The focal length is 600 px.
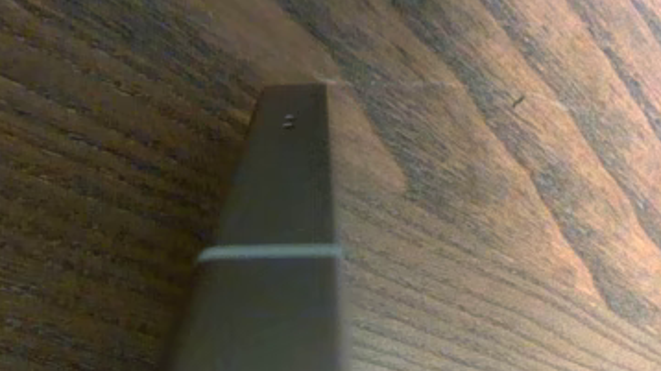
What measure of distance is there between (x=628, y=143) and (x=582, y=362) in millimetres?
57

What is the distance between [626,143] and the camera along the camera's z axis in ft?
0.434

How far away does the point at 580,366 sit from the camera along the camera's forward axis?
151mm

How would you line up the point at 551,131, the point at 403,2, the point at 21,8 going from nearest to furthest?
the point at 21,8 < the point at 403,2 < the point at 551,131

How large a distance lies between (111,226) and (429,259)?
0.189 ft

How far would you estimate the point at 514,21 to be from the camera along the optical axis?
10.4cm

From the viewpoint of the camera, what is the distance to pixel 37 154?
0.229 ft

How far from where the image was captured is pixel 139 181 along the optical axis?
77 mm

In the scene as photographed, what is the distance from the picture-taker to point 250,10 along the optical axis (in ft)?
0.259

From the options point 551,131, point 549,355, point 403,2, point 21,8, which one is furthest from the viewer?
point 549,355

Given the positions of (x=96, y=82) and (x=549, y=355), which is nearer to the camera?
(x=96, y=82)

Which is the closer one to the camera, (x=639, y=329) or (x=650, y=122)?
(x=650, y=122)

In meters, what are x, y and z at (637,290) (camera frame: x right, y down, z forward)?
(0.080, 0.027, 0.155)

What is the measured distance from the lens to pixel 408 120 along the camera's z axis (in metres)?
0.098

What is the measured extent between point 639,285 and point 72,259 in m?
0.138

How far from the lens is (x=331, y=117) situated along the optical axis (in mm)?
90

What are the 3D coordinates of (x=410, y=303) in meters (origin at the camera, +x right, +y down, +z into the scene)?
(0.015, 0.022, 0.111)

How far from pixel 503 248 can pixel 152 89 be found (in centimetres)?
7.7

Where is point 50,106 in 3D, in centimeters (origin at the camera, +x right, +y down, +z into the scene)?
(-3.2, -0.9, 6.9)

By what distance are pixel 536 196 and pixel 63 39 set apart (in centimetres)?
9.0

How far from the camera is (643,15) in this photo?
123 mm

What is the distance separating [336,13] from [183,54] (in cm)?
2.3

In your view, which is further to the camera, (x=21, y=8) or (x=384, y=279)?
(x=384, y=279)
